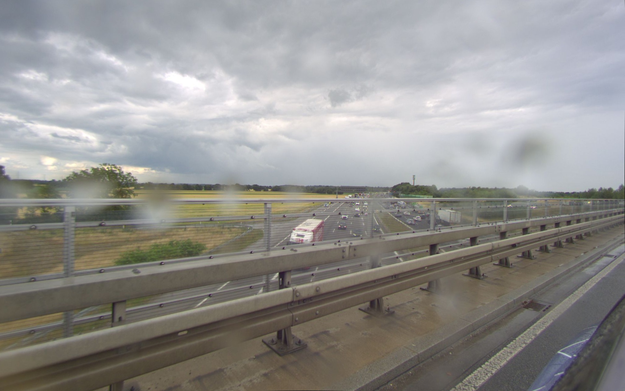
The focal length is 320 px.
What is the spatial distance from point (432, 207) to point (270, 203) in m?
3.81

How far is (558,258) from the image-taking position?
7.04 m

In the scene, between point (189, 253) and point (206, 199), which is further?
point (189, 253)

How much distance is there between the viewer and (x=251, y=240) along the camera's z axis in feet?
173

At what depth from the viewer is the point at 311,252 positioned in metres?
37.3

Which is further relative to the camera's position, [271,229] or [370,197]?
[370,197]

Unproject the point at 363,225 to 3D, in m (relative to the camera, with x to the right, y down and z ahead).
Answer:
(0.85, 0.50, 5.00)

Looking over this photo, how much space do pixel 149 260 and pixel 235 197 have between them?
3307cm

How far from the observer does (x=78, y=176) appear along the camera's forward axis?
69171 millimetres

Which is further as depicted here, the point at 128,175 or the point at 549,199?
the point at 128,175

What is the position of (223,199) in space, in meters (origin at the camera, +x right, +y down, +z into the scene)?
(-0.93, 0.08, 3.56)

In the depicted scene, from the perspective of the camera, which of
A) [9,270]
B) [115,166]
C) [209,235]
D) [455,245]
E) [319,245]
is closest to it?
[455,245]

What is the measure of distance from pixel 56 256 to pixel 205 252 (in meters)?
20.5

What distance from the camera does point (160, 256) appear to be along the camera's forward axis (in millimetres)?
33925

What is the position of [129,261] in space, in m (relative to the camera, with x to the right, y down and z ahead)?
(-17.57, 6.57, 31.71)

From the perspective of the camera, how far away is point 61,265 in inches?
1456

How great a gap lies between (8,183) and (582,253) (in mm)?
92195

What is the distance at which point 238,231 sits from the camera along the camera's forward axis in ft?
216

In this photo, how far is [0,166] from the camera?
68521 millimetres

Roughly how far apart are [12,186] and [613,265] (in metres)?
91.4

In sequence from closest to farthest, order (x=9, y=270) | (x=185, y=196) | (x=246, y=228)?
(x=185, y=196), (x=9, y=270), (x=246, y=228)

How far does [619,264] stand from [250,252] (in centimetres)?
4048

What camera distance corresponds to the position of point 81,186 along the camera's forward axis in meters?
69.3
